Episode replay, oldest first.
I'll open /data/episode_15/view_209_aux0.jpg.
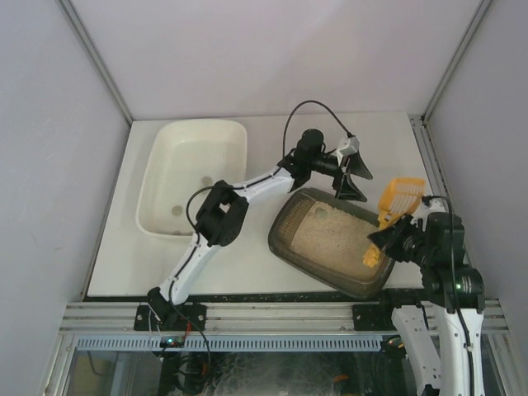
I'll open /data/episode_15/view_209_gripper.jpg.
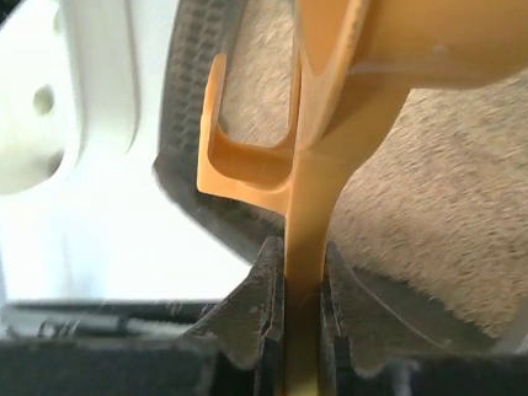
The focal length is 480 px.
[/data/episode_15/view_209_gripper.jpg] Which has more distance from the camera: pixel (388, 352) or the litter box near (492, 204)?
The litter box near (492, 204) is the farther one.
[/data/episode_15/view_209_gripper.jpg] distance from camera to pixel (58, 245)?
Approximately 70.4 centimetres.
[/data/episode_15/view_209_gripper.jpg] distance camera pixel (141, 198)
Estimated at 56.1 centimetres.
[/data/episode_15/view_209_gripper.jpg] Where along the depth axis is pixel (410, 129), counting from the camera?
Pixel (410, 129) sits about 31.8 centimetres away.
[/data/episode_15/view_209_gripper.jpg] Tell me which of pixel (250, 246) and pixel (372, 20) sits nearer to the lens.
Going with pixel (372, 20).
